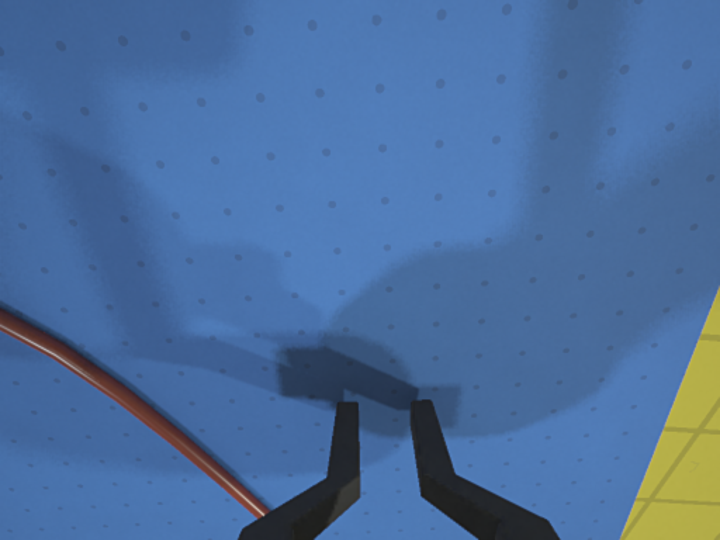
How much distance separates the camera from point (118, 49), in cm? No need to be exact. Point (118, 49) sits about 9 cm away.
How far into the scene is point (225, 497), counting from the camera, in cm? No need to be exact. Looks like 16 cm.
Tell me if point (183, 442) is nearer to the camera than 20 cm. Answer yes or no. Yes.
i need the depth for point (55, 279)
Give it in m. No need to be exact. About 0.11 m.
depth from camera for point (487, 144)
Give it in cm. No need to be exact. It's about 10 cm away.
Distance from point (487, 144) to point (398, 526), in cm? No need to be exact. Around 14 cm.
